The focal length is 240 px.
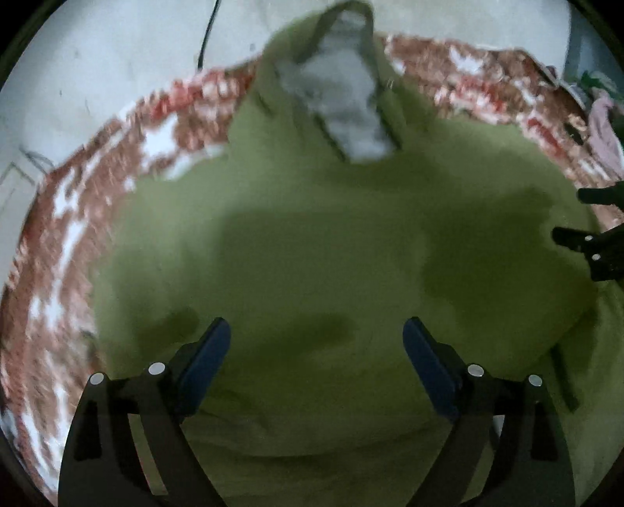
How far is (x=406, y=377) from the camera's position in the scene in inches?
5.10

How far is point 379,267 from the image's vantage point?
17.2 cm

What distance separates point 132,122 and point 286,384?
23.81 inches

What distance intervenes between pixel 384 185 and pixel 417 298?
0.366ft

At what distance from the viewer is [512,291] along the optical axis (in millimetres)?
147

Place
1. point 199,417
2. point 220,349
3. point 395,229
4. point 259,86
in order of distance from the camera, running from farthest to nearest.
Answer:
point 259,86, point 395,229, point 199,417, point 220,349

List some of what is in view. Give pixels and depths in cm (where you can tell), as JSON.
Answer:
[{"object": "green garment", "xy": [312, 242], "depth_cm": 18.8}, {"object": "white wall", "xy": [98, 59]}]

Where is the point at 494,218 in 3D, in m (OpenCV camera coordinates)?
(0.172, -0.037, 0.184)

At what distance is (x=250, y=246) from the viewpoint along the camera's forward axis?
19.0 centimetres

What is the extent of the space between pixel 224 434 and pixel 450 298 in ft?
0.600

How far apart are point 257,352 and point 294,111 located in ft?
0.934

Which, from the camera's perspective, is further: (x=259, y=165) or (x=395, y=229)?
(x=259, y=165)

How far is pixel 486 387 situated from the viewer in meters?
0.057

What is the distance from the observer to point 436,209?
7.64 inches

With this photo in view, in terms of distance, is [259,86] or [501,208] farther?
[259,86]

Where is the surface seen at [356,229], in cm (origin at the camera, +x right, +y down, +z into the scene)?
(3.2, -2.3, 19.1)

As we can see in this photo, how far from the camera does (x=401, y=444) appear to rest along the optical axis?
0.107 metres

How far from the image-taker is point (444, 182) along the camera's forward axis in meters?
0.209
